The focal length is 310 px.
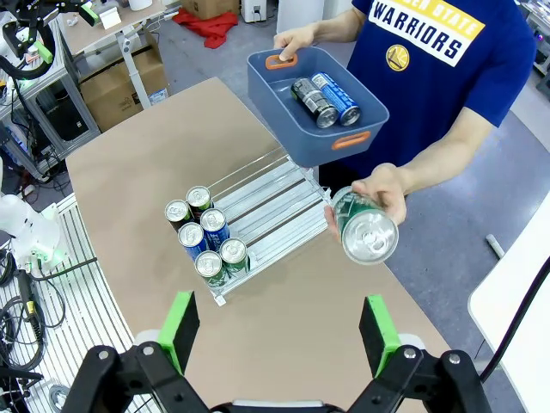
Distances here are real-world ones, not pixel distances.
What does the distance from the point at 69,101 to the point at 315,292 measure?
2.198 m

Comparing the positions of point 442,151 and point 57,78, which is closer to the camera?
point 442,151

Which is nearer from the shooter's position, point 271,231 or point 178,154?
point 271,231

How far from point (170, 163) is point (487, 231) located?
6.496ft

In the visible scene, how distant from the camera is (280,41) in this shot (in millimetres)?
615

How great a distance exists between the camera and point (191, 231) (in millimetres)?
596

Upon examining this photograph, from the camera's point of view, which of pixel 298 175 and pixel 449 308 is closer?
pixel 298 175

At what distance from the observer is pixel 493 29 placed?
40.1cm

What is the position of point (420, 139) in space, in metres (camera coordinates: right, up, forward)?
(0.348, 0.176, 0.665)

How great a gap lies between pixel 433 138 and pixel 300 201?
1.207 ft

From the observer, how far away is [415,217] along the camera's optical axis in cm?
179.2

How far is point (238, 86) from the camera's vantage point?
2.187 metres

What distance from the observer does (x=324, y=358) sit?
24.66 inches

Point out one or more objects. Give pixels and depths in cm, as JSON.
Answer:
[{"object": "blue can", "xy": [336, 96], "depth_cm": 59.1}, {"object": "dark can", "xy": [308, 100], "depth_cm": 58.7}]

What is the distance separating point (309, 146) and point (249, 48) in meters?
2.309

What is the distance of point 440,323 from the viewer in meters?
1.521

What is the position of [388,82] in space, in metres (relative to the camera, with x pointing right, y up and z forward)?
(0.267, 0.307, 0.642)

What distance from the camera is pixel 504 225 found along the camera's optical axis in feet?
5.794
